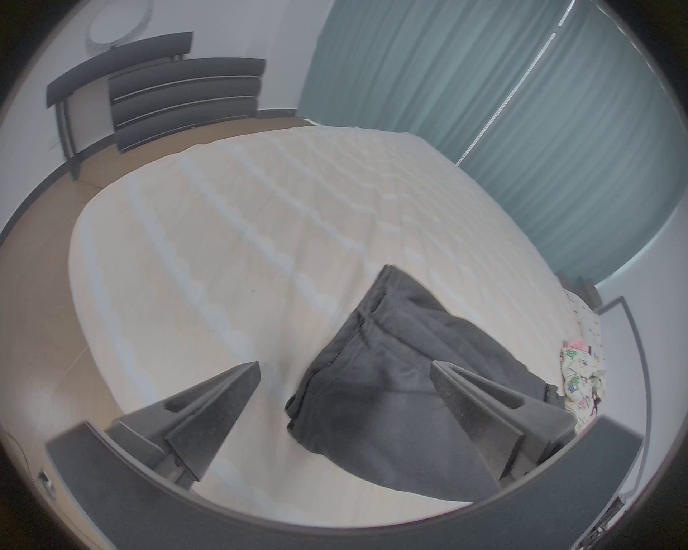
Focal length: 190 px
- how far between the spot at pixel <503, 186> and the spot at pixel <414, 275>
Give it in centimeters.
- 150.8 cm
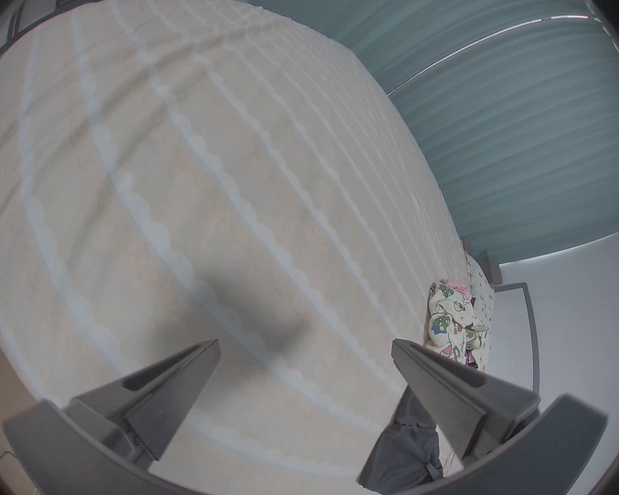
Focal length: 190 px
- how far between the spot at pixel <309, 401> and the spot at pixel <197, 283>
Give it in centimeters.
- 15.8 cm
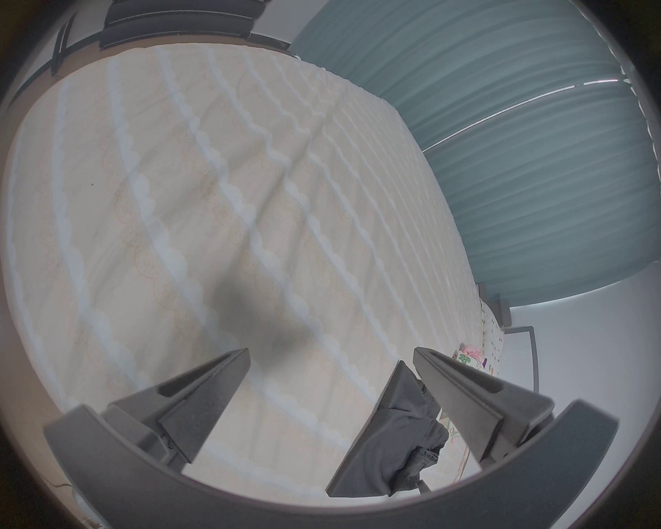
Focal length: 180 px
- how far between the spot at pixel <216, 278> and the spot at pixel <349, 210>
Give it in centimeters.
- 20.0 cm
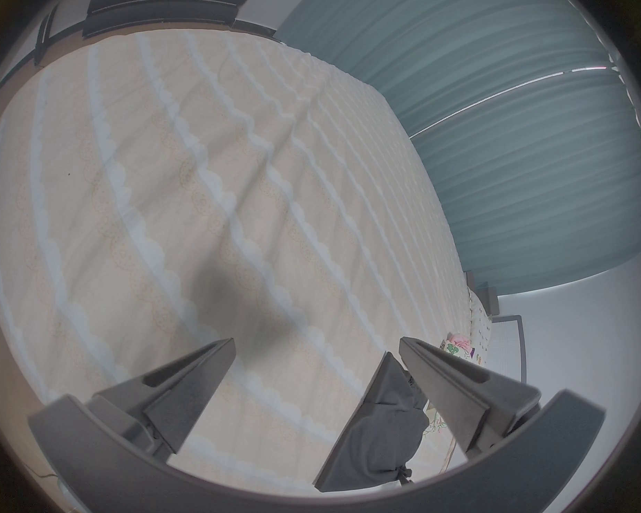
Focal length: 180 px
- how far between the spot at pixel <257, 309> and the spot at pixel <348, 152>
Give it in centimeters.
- 31.6 cm
